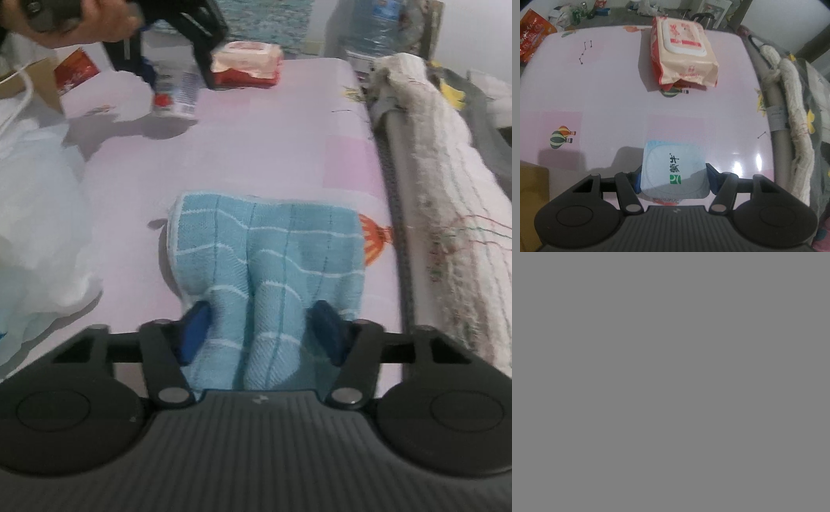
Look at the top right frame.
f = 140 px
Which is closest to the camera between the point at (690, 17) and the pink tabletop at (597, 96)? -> The pink tabletop at (597, 96).
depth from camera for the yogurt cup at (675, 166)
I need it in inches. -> 5 in.
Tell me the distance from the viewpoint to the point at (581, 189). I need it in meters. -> 0.07 m.
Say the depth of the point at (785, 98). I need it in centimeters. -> 26 cm.
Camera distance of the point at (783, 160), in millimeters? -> 245 mm.
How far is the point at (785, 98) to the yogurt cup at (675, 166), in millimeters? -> 303 mm.
